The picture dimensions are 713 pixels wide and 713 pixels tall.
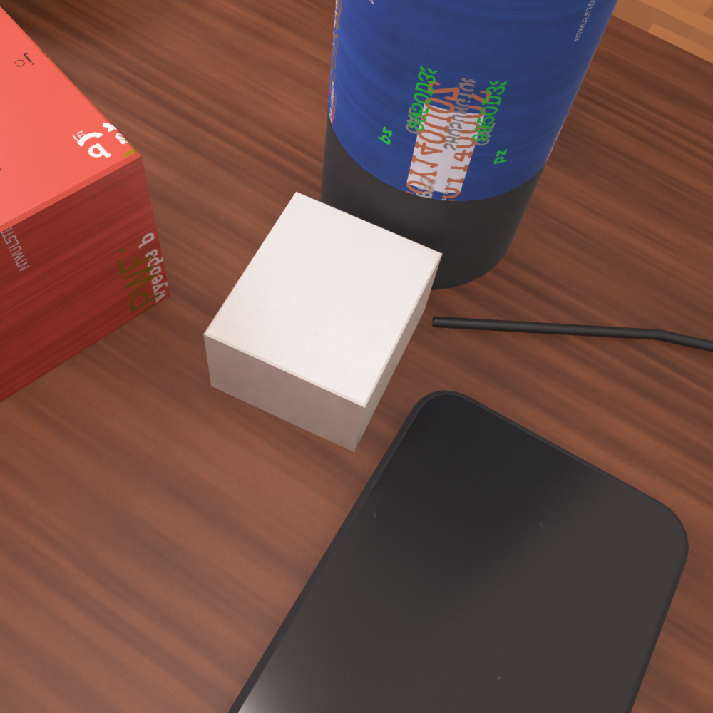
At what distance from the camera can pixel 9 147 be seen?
17.0cm

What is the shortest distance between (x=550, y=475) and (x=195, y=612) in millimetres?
90

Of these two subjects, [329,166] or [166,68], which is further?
[166,68]

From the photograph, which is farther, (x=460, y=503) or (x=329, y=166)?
(x=329, y=166)

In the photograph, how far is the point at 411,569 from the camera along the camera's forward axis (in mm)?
185

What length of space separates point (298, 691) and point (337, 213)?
0.113 metres

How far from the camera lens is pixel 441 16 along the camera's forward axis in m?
0.152

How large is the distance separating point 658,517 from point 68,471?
0.144m

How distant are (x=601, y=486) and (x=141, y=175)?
0.131 metres

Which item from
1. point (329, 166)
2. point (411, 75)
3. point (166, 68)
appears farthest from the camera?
point (166, 68)

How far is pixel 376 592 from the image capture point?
0.182 metres

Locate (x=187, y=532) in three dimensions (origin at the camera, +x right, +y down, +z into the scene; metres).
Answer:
(-0.040, 0.042, 0.192)

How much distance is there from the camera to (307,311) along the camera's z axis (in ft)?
0.628

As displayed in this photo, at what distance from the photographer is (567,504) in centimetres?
19.6

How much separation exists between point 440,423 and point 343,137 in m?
0.075

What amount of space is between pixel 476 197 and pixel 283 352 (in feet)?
0.199

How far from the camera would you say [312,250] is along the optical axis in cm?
20.0

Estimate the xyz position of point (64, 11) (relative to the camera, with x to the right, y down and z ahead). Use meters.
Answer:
(-0.098, -0.116, 0.272)

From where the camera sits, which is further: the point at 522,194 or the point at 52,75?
the point at 522,194

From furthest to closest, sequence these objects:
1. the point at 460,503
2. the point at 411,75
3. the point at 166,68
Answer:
1. the point at 166,68
2. the point at 460,503
3. the point at 411,75

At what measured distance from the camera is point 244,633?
0.183 m

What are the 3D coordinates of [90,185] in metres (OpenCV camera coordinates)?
(-0.056, -0.036, 0.169)

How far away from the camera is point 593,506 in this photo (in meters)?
0.196
